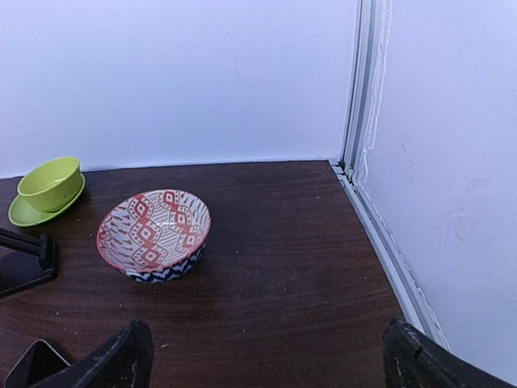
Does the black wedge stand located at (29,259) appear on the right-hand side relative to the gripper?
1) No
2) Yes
1
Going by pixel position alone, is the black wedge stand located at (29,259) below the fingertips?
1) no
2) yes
1
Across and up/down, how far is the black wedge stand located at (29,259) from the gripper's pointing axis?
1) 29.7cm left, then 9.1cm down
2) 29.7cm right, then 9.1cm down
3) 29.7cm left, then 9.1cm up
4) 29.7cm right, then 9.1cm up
1
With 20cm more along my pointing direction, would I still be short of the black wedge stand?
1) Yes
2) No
2
